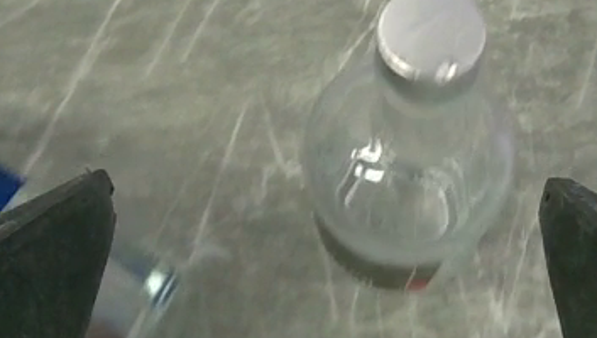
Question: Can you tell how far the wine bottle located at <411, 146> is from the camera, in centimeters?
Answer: 27.8 cm

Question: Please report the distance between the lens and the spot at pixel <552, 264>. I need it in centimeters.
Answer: 14.0 cm

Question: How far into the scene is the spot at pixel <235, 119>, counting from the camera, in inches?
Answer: 18.4 in

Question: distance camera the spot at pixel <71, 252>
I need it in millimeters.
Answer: 133 mm

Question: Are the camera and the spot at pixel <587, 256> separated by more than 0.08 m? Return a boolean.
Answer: true

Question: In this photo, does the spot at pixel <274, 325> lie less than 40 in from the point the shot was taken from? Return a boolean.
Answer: true

